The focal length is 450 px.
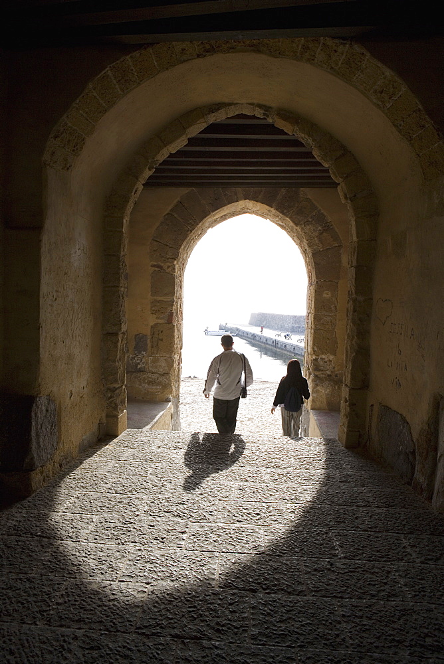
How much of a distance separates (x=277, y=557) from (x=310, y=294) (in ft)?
14.7

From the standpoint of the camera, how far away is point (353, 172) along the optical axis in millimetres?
3555

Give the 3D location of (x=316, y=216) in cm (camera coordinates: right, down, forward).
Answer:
(120, -147, 572)

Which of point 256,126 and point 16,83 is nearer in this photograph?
point 16,83

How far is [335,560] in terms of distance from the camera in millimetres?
2002

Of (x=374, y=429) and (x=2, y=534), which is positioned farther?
(x=374, y=429)

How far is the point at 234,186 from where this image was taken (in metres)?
5.72

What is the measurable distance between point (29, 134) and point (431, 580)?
9.98 feet

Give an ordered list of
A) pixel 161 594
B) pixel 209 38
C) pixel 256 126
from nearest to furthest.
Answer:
pixel 161 594 < pixel 209 38 < pixel 256 126

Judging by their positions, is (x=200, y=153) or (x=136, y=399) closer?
(x=200, y=153)

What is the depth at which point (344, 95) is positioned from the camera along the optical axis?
2.93 meters

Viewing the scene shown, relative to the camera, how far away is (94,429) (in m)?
3.53

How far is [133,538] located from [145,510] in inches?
11.2

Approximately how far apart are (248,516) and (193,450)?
1.09 m

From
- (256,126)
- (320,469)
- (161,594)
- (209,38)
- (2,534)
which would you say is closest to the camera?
(161,594)

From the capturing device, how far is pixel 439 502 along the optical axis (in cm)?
243

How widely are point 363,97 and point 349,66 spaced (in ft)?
0.77

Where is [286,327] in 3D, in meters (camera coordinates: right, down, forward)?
(3.70, -0.29, 26.05)

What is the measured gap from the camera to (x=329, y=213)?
5676mm

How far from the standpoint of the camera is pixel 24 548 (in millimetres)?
2039

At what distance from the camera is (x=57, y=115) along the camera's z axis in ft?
8.64

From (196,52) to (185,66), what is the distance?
0.47ft

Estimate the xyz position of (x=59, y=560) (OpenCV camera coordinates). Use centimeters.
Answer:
(-71, 100, 197)
